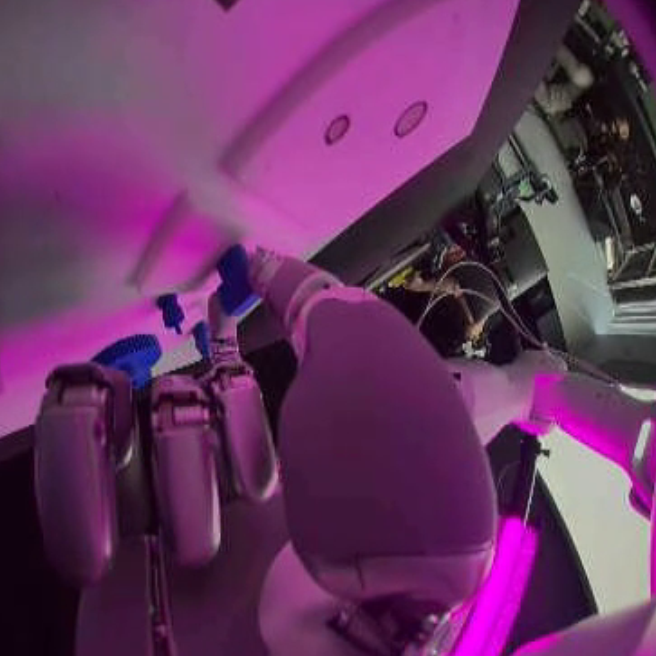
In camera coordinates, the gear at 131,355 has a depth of 0.131 m.
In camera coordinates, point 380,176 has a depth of 0.166 m.
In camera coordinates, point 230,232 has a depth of 0.116 m.
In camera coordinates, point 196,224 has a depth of 0.093 m.
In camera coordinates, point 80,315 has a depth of 0.078 m.
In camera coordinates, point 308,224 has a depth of 0.168 m.
